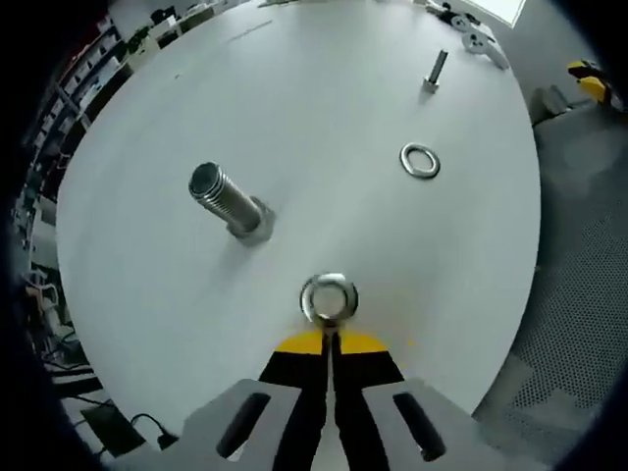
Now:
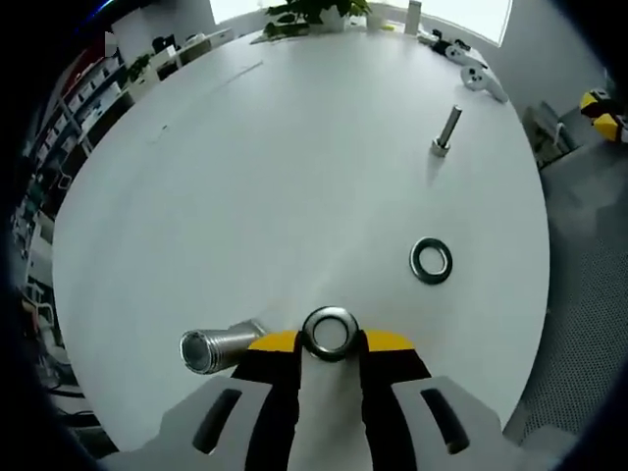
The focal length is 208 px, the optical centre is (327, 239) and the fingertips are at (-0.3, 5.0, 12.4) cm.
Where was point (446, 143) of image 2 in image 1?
[437, 81]
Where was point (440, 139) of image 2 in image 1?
[430, 77]
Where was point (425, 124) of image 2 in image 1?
[420, 70]
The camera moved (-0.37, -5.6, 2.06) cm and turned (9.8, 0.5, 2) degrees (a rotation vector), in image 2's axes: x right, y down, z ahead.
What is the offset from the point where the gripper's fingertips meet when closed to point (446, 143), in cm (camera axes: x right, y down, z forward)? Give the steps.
Match in image 1: (437, 81)
Lens distortion: too large to triangulate
Depth by eye ≈ 17.0 cm
Right of the camera ≈ 12.1 cm
Down from the camera ≈ -9.7 cm
From the fingertips = (right, down, depth) - fingertips = (12.1, -9.7, 17.0) - (-0.3, 5.0, 12.4) = (12.4, -14.7, 4.6) cm
Would closing now pinch that exact spot? no
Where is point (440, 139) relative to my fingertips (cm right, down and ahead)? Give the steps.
Match in image 1: (430, 77)
Lens distortion: too large to triangulate
Depth by eye ≈ 16.9 cm
Right of the camera ≈ 11.3 cm
Down from the camera ≈ -9.9 cm
From the fingertips = (right, down, depth) - fingertips = (11.3, -9.9, 16.9) - (-0.3, 5.0, 12.4) = (11.6, -14.9, 4.5) cm
Would closing now pinch that exact spot? no
